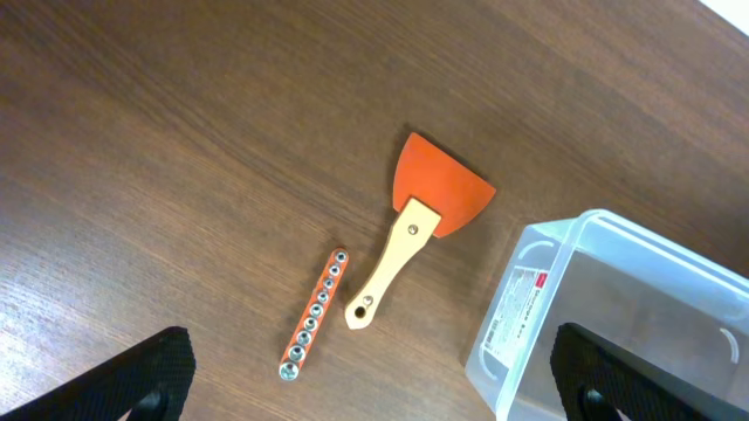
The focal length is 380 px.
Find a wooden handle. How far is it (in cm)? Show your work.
Pixel: (417, 221)
Opposite edges: (350, 327), (426, 207)
Size in the image = sqrt((426 - 350)**2 + (327 - 207)**2) = 142 px
Real size ~ 12.8 cm
Distance = focal length * real size / size in the image = 380 * 12.8 / 142 = 34.3 cm
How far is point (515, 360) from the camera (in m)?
0.277
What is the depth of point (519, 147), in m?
0.386
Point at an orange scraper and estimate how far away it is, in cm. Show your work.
Pixel: (442, 194)
Opposite edges: (345, 317), (454, 161)
Size in the image = sqrt((454 - 345)**2 + (317 - 161)**2) = 190 px
Real size ~ 17.6 cm
Distance = focal length * real size / size in the image = 380 * 17.6 / 190 = 35.2 cm
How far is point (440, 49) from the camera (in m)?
0.379
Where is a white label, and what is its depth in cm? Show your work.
Pixel: (506, 339)
Opposite edges: (498, 359), (532, 269)
Size in the image = sqrt((532 - 498)**2 + (359 - 269)**2) = 96 px
Real size ~ 7.8 cm
Distance = focal length * real size / size in the image = 380 * 7.8 / 96 = 30.9 cm
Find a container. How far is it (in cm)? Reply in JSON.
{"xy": [599, 275], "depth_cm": 39.0}
